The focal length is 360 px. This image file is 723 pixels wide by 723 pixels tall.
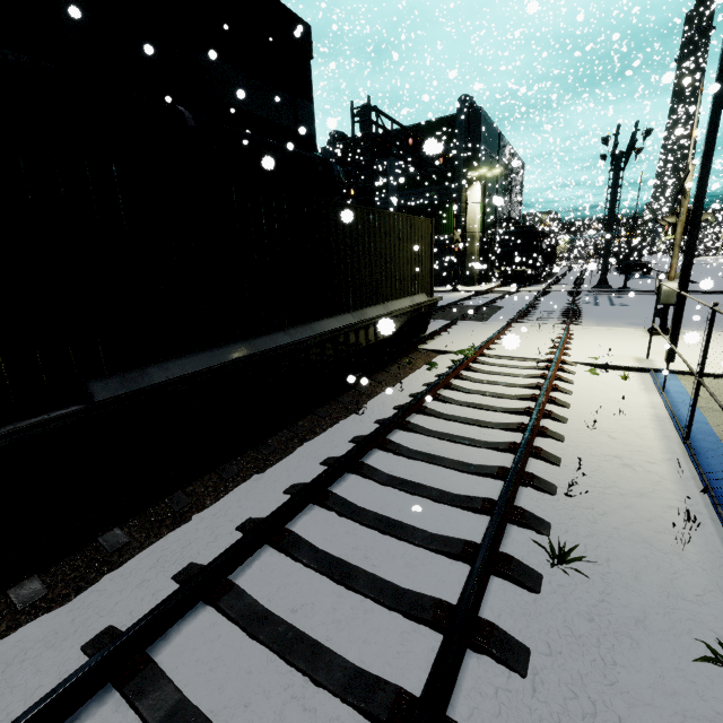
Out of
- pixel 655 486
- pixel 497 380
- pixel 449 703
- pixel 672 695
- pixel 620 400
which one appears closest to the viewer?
pixel 449 703

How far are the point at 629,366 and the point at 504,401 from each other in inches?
166

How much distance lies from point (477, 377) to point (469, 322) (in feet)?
24.8

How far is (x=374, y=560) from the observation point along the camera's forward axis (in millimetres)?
3604

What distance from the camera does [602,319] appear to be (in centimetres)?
1669

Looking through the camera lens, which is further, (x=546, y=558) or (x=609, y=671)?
(x=546, y=558)

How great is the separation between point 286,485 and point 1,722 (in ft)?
9.62

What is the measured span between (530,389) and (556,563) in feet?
16.3

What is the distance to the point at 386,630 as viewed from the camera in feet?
9.54

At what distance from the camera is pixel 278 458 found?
579 centimetres

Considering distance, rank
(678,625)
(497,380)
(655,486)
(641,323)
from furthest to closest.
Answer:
(641,323) → (497,380) → (655,486) → (678,625)

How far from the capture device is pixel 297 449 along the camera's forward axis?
606cm

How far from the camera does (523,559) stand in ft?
11.5

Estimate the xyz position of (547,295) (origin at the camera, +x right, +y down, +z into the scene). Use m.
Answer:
(12.98, -4.62, 25.25)

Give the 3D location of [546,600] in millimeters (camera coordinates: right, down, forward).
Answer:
(1594, 2062, 3119)

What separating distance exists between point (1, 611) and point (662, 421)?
921 cm

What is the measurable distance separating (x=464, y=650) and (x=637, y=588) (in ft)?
6.15

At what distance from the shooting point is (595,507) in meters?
4.29

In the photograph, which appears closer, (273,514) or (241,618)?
(241,618)

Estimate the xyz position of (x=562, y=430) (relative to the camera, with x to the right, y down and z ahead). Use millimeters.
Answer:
(3367, 1167, 6070)

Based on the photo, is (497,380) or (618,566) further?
(497,380)

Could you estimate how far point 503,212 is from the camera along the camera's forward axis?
4300 centimetres

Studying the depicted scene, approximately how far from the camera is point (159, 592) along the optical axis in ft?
10.9
